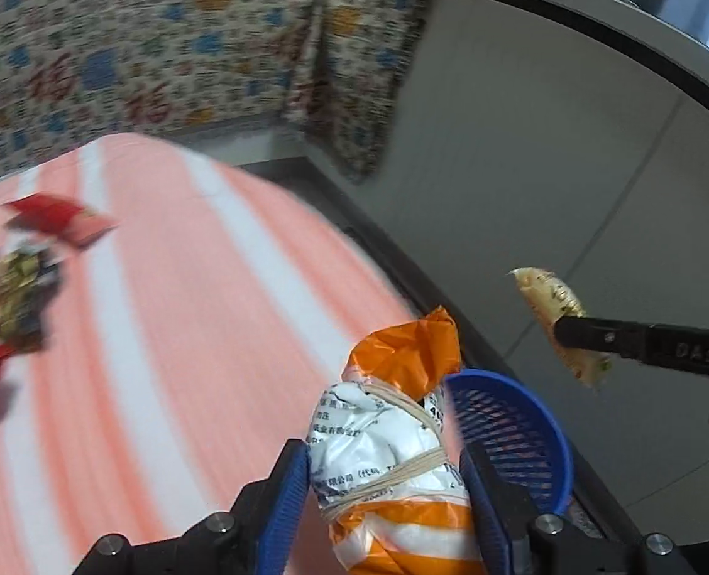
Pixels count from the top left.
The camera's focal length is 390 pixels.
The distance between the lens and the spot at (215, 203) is 313 millimeters.
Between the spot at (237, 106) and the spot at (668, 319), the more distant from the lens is the spot at (237, 106).
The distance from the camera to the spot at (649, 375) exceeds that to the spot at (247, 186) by 169 millimeters.
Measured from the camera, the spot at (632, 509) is 549 millimeters away.
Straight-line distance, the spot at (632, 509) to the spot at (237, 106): 1355 millimeters.
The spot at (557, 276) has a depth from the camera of 624 millimeters.
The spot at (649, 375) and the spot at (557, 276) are 247 millimeters apart.
